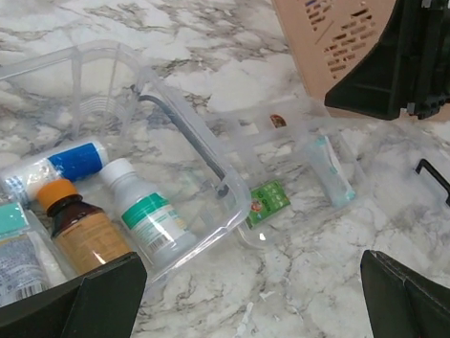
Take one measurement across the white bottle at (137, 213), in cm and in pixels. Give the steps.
True size ≈ 4.0 cm
Opposite edges: (124, 223), (163, 195)
Size in the image = sqrt((163 - 124)^2 + (223 - 195)^2) = 48 px
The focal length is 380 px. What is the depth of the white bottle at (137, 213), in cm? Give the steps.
Distance from the camera = focal length * true size / size in the image = 380 * 4.0 / 48 = 31.7 cm
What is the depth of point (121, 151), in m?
0.370
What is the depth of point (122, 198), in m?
0.317
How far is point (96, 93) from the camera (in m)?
0.381
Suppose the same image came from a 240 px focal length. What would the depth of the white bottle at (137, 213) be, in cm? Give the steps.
Distance from the camera = focal length * true size / size in the image = 240 * 4.0 / 48 = 20.0 cm
